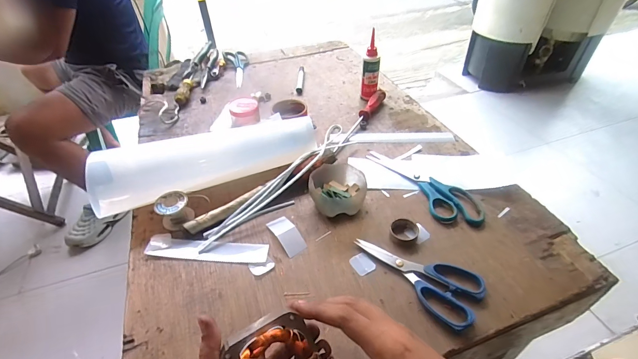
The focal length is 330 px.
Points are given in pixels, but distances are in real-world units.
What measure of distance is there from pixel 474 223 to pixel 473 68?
7.310 feet

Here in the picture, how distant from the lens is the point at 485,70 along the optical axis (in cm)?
226.3

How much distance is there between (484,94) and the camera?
2129 mm

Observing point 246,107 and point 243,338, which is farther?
point 246,107

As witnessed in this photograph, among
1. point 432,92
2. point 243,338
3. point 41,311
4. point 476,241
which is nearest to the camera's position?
point 243,338

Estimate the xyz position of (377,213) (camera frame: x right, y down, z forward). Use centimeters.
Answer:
(9.7, 5.6, 54.1)

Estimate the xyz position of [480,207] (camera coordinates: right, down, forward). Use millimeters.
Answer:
(264, 46, 535)

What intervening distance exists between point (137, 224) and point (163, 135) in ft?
0.868

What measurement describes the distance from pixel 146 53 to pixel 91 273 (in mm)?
890

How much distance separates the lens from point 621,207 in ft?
4.565

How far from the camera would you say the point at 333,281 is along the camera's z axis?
1.485 ft

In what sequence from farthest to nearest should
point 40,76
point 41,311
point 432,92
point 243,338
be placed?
point 432,92, point 40,76, point 41,311, point 243,338

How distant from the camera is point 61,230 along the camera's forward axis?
4.579 feet

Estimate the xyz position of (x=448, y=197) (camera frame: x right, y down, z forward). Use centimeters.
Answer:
(21.7, 3.0, 55.1)

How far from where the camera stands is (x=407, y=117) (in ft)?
2.483

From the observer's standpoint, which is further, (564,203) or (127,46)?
(564,203)

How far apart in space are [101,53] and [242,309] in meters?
1.231

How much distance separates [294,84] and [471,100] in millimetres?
1570

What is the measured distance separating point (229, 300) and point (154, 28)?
117.5 cm

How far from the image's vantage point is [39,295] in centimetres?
120.9

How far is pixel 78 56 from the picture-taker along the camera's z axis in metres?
1.175

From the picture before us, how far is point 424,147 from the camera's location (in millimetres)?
668

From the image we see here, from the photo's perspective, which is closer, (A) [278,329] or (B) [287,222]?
(A) [278,329]
